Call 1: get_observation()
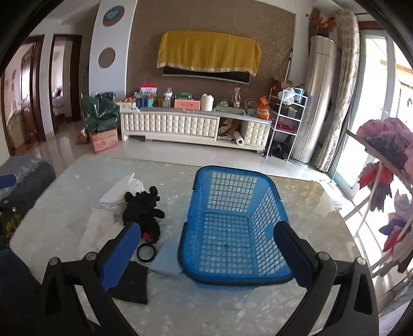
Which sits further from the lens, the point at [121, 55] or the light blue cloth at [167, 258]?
The point at [121, 55], by depth.
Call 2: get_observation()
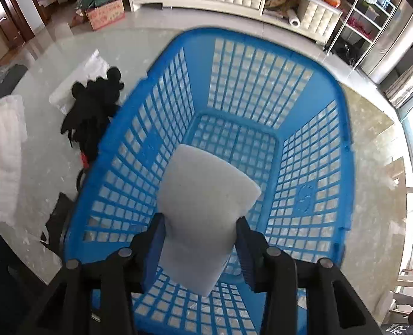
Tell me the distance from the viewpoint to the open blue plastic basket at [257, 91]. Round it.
It's about 0.21 m away.
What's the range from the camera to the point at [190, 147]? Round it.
I'd say 0.11 m.
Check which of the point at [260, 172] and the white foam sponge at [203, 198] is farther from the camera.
The point at [260, 172] sits farther back.
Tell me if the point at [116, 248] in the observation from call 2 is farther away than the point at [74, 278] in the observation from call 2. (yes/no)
yes
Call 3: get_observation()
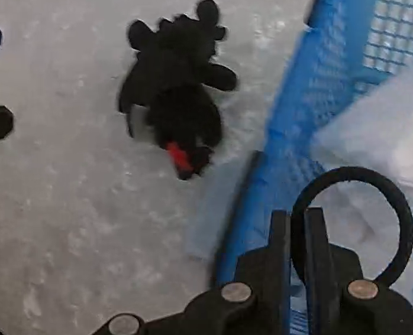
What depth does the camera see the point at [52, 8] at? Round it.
Close to 0.45 m.
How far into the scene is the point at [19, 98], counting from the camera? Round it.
0.40 m or so.
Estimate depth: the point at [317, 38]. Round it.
It's about 0.17 m away.
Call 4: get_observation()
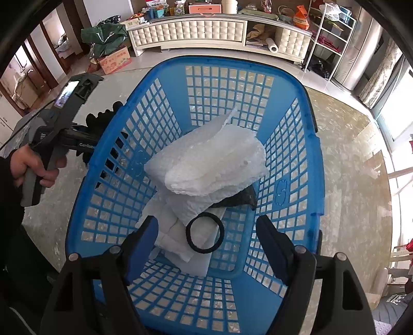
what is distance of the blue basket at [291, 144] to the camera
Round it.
The blue basket at [291, 144] sits about 0.14 m away.
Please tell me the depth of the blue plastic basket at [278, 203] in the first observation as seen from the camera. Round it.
0.29 m or so.
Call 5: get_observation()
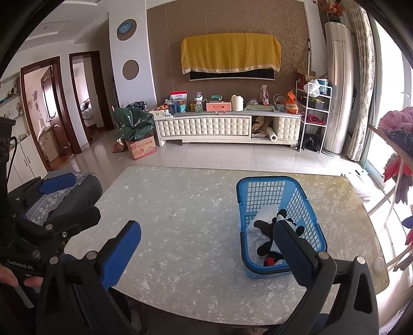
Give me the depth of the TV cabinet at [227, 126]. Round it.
1.61 m, roughly.
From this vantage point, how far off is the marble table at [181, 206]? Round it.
The camera is 0.51 m from the marble table at [181, 206].
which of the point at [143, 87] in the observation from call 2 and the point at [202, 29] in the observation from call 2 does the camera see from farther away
The point at [202, 29] in the observation from call 2 is the farther one.
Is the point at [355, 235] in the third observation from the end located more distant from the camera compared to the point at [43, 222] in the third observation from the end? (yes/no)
no
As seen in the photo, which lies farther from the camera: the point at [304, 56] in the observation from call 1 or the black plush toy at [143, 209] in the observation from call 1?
the point at [304, 56] in the observation from call 1
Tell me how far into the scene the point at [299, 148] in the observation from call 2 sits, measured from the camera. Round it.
0.20 m, roughly.
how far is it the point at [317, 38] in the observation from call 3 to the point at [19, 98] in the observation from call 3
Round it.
Roughly 0.36 m in a straight line.
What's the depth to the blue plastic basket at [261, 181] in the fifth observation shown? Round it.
I'd say 0.38 m.
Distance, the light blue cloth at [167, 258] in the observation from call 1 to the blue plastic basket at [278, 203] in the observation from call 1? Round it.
I get 0.25 m.
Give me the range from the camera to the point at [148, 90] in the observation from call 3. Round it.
Looks like 0.29 m.
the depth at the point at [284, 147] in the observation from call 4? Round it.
Approximately 0.16 m.
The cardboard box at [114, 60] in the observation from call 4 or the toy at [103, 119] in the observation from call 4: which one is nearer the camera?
It's the toy.
